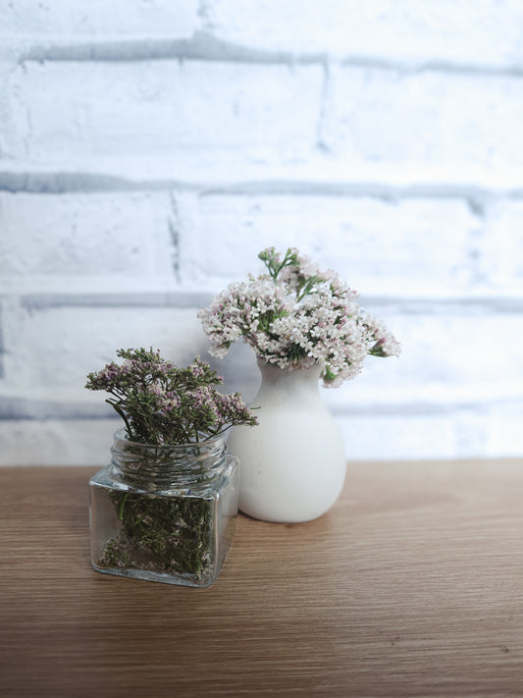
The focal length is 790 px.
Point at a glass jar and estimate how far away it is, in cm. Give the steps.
Position in the image: (164, 511)
Edge pixels: (91, 555), (238, 468)
Size in the image = √((238 − 91)² + (555 − 468)²) = 171 px
Actual size ≈ 8.4 cm
Distance = focal length × actual size ÷ size in the image = 790 × 8.4 ÷ 171 = 38.8 cm
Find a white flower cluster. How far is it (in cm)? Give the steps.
Position in the image: (298, 320)
Edge pixels: (214, 298), (400, 348)
Size in the image = √((400 − 214)² + (348 − 298)²) = 193 px
Actual size ≈ 10.3 cm
Distance = focal length × actual size ÷ size in the image = 790 × 10.3 ÷ 193 = 42.2 cm
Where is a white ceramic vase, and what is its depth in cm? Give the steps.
Position in the image: (288, 450)
Edge pixels: (288, 520), (290, 371)
Size in the image = √((290 − 288)² + (520 − 371)²) = 149 px
Actual size ≈ 8.4 cm
Distance = focal length × actual size ÷ size in the image = 790 × 8.4 ÷ 149 = 44.5 cm
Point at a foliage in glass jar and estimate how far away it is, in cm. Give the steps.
Position in the image: (162, 458)
Edge pixels: (158, 350), (160, 578)
Size in the image = √((160 − 158)² + (578 − 350)²) = 228 px
Actual size ≈ 11.2 cm
Distance = focal length × actual size ÷ size in the image = 790 × 11.2 ÷ 228 = 38.8 cm
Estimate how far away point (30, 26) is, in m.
0.49
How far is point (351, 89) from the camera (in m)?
0.52
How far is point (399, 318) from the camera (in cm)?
54.9
